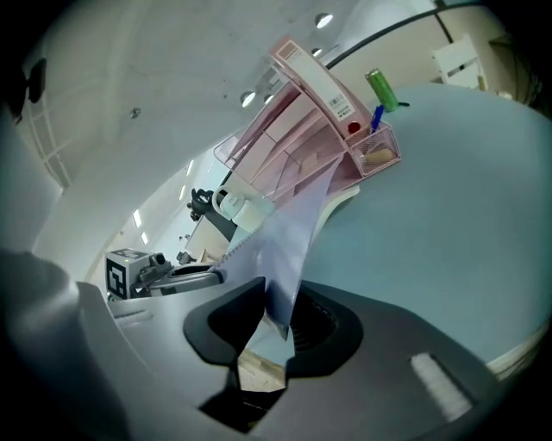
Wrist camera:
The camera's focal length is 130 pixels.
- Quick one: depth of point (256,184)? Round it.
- Point (256,184) lies at roughly 13 in from the camera.
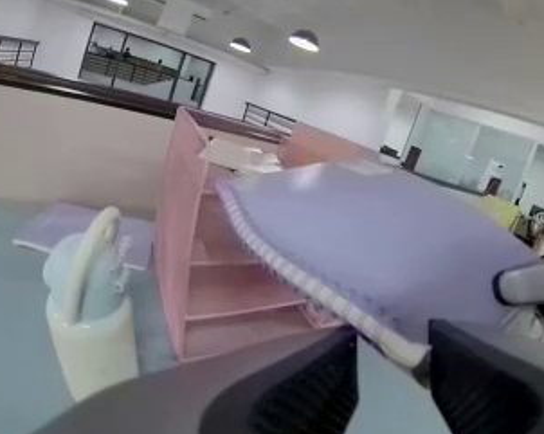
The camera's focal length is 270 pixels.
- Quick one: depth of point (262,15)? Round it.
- Point (262,15) lies at roughly 213 in from the camera.
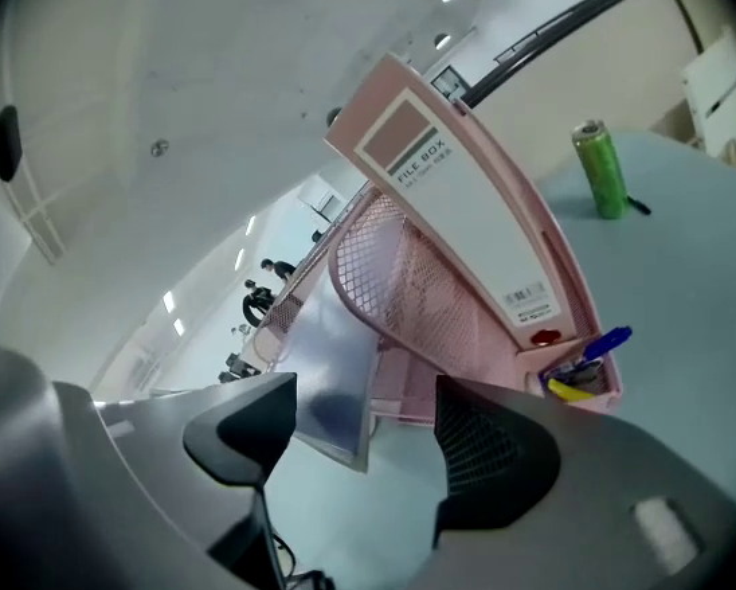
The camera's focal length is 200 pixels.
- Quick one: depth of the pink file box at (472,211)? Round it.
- The pink file box at (472,211) lies at roughly 4 in from the camera.
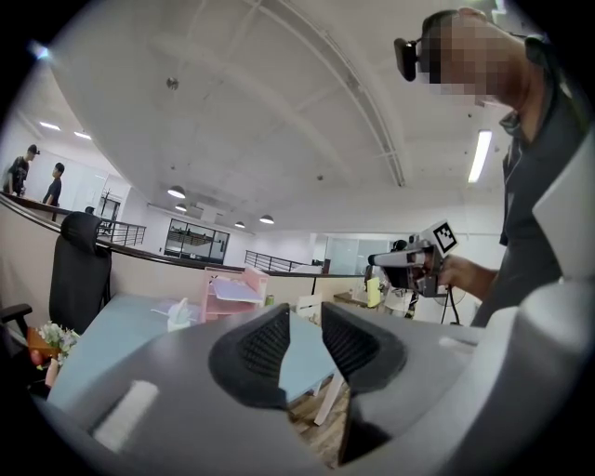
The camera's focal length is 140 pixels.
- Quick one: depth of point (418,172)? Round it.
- Point (418,172) lies at roughly 101 in from the camera.
